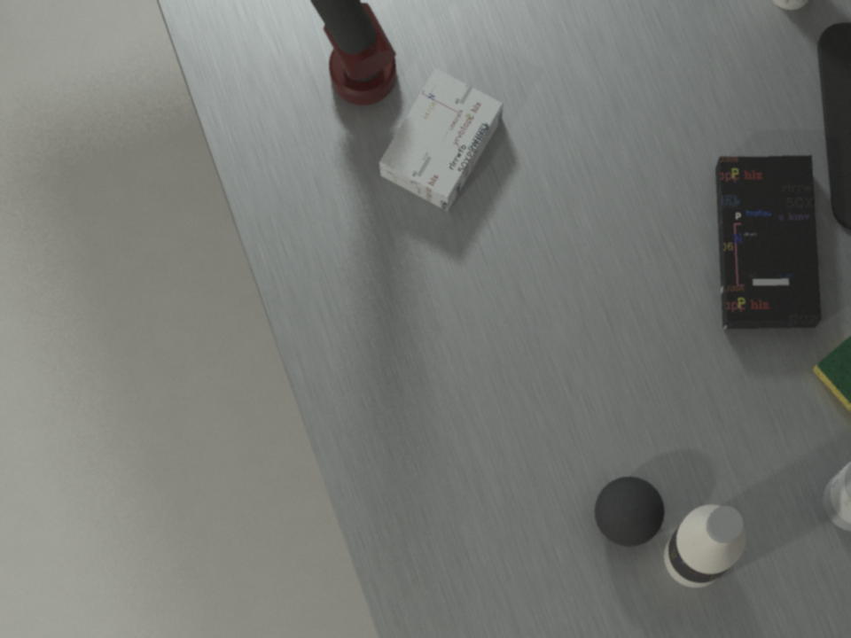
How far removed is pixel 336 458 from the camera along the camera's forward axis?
204.2cm

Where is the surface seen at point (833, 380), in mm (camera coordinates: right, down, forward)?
(397, 60, 2026)

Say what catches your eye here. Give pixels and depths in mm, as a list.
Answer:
- ball (629, 511): 1960 mm

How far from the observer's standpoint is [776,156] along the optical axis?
2071 mm

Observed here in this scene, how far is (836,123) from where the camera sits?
82.92 inches

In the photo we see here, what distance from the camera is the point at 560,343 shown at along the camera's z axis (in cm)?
206.6

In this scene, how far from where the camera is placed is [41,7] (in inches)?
115.83

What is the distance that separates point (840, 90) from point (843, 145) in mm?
58

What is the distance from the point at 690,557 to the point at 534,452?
0.753ft

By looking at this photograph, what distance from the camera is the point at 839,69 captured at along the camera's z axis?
212.0 centimetres

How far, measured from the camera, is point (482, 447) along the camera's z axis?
6.702ft

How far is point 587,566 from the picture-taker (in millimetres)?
2014

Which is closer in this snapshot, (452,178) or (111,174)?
(452,178)

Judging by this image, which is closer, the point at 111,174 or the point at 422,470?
the point at 422,470

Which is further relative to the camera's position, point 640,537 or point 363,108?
point 363,108

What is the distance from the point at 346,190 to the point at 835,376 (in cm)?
51.9

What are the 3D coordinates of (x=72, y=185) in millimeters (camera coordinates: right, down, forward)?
(-488, -184, 2880)

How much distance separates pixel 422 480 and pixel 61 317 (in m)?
0.95
